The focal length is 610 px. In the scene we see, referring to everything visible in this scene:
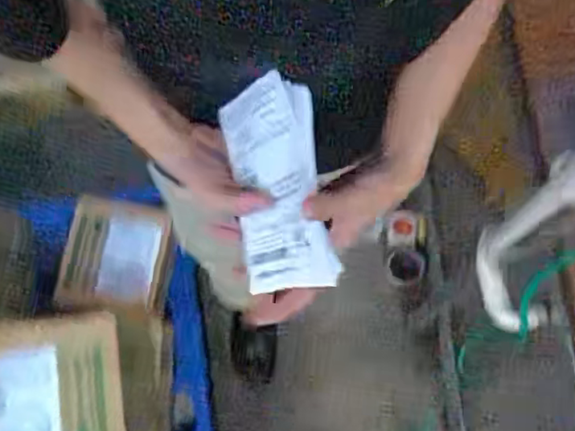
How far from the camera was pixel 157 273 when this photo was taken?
1.213 metres

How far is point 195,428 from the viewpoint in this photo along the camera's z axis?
4.043 ft

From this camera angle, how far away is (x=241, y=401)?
4.280 ft

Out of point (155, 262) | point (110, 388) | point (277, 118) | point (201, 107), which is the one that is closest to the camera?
point (277, 118)

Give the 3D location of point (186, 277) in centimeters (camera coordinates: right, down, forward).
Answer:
(-21.2, 12.9, 128.1)

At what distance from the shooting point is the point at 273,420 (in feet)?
4.350

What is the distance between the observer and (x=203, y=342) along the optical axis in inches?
50.67

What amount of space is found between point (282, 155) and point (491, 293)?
289mm

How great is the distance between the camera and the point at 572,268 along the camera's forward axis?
0.561 meters

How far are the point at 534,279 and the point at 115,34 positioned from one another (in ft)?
1.452

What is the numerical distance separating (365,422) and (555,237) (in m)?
0.900

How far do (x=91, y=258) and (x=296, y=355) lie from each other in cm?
49.5

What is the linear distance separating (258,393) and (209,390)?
0.113 meters

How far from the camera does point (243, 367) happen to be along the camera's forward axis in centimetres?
132.2

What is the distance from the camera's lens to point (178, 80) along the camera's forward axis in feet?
1.772

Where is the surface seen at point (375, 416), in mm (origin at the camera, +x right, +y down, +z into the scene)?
(196, 450, 1350)

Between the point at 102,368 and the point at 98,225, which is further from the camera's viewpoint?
the point at 98,225

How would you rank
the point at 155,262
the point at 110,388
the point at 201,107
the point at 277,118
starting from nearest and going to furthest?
the point at 277,118 < the point at 201,107 < the point at 110,388 < the point at 155,262

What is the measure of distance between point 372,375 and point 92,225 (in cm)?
69.0

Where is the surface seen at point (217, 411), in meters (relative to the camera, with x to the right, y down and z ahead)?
(-0.147, 0.412, 1.275)

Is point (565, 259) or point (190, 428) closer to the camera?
point (565, 259)

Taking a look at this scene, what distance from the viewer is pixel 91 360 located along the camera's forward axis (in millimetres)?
936

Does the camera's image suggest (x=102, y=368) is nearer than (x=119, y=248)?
Yes
